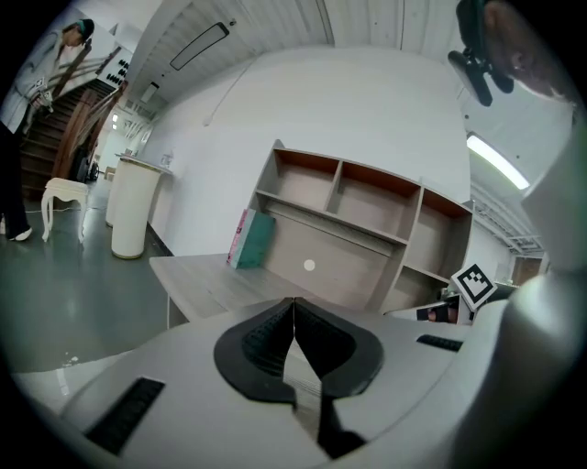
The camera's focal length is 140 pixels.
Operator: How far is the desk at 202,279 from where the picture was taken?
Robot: Roughly 36.4 centimeters from the viewpoint.
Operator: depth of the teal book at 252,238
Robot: The camera is 55.9 centimeters from the teal book at 252,238.
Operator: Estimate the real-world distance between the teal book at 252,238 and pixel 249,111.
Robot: Approximately 99.0 centimeters.
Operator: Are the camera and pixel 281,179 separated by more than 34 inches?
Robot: No
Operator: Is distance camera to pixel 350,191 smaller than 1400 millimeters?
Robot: Yes
